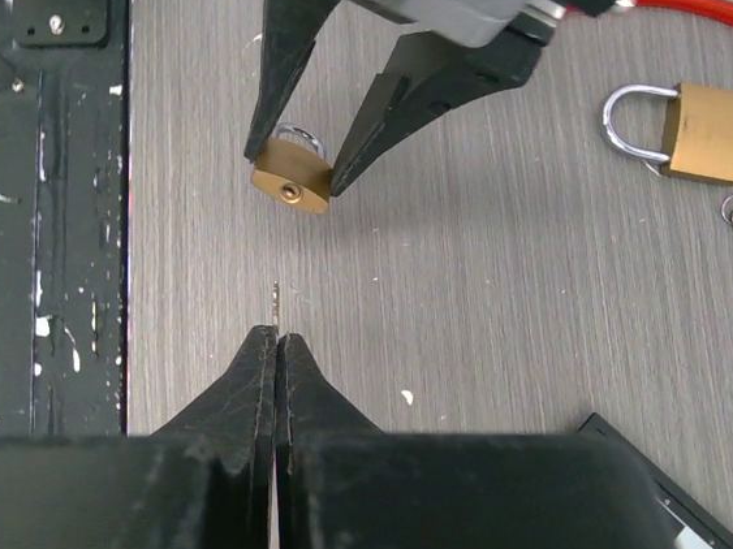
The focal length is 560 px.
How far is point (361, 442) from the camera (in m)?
0.035
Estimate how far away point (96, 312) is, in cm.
39.2
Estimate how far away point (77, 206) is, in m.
0.400
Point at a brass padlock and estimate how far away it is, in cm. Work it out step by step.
Location: (708, 117)
Opposite edges: (669, 174), (685, 83)
Size in the image = sqrt((685 - 669)^2 + (174 - 83)^2) = 92 px
Real size: about 6.7 cm
Depth = focal length * real size / size in the image = 560 * 6.7 / 92 = 40.8 cm
